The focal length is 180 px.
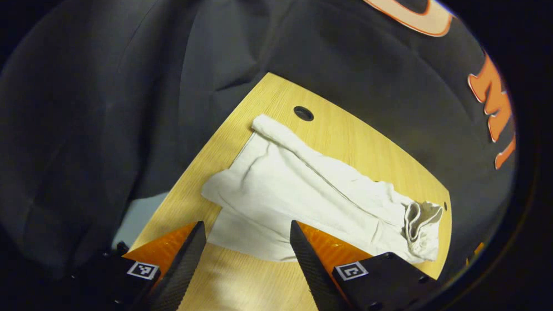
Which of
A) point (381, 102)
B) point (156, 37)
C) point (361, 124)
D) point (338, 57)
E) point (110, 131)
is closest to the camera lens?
point (156, 37)

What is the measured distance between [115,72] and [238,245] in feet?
1.517

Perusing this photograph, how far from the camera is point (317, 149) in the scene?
41.4cm

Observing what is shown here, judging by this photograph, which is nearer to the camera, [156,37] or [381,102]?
[156,37]

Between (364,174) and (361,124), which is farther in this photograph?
(361,124)

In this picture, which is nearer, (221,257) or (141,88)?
(221,257)

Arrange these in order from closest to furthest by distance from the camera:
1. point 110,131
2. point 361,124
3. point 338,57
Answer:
1. point 110,131
2. point 338,57
3. point 361,124

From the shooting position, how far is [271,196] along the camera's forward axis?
0.292 meters

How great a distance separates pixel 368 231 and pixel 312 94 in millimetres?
497

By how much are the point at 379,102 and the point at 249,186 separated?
50.7 centimetres

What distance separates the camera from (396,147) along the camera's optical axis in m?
0.602

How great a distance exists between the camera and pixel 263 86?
1.652 feet

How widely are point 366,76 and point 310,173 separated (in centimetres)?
37.9

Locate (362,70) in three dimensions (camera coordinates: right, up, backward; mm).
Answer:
(265, 276, -428)

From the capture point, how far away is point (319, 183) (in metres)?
0.348

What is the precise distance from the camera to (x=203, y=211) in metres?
0.237

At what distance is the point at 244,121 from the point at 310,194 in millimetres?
223

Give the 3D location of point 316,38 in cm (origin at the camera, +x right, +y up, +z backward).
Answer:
(12.8, 36.4, -38.4)

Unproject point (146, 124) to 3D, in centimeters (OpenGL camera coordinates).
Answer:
(-40.7, 11.3, -44.4)

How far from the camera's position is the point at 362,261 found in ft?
0.249

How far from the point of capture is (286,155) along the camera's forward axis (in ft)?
1.173

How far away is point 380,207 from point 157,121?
0.709 metres

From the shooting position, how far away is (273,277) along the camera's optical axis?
20.9cm
